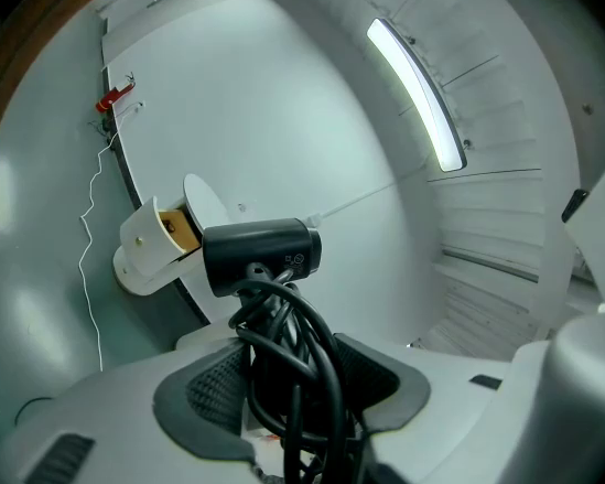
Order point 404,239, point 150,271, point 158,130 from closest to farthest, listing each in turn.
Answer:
point 150,271
point 158,130
point 404,239

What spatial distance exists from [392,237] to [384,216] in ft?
0.73

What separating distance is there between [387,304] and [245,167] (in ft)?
6.08

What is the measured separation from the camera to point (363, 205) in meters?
1.37

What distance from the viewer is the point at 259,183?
3.936 ft

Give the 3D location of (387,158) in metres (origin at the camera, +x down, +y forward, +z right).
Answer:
(-0.755, 1.347, 0.759)

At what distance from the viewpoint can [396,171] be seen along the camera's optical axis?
138.0 cm

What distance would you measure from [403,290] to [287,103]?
2072 mm

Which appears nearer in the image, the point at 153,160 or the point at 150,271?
the point at 150,271

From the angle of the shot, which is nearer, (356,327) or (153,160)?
(153,160)

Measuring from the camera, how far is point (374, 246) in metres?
1.45

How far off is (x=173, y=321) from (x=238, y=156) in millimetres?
1348

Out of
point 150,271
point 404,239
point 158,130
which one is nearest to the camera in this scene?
point 150,271

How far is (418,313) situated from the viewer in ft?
5.64

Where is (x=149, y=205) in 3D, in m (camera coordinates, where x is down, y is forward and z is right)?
(-0.144, 0.460, -0.546)

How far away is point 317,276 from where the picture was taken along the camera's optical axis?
54.91 inches

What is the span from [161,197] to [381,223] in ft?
6.15

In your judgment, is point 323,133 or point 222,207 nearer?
point 222,207

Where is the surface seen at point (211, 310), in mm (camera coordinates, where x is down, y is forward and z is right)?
(597, 1266, -806)

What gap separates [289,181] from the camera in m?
1.24

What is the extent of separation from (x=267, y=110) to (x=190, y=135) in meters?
0.63

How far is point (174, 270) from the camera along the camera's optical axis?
78.4 cm

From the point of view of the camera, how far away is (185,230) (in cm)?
76.4
